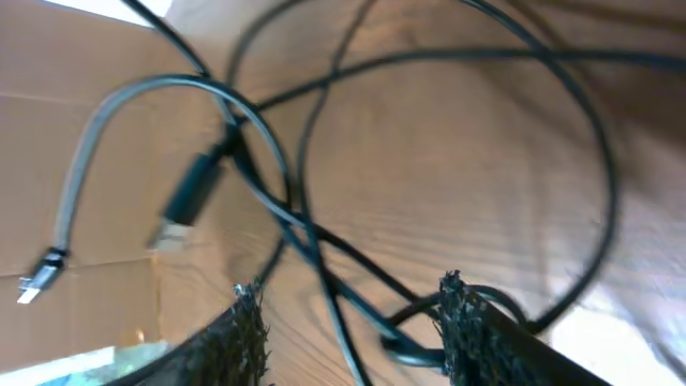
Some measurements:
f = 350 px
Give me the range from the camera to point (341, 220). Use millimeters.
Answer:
295 millimeters
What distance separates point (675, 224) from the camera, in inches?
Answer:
5.2 inches
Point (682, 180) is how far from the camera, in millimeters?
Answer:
131 millimeters
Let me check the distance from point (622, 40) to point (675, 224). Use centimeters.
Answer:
7.8 centimeters
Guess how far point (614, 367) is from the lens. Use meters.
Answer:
0.149 meters
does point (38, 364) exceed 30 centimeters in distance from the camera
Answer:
yep
